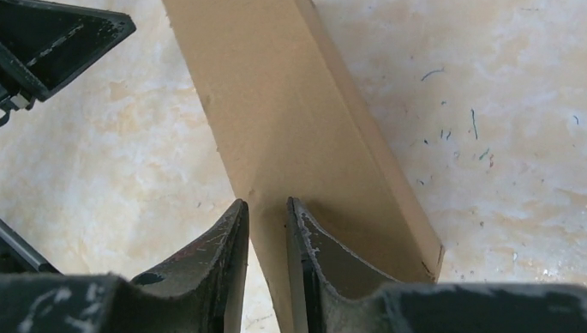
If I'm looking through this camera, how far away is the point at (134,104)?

452mm

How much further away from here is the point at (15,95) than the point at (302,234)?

123mm

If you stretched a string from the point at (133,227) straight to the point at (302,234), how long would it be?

375mm

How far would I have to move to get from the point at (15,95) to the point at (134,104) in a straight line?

225mm

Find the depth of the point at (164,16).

451mm

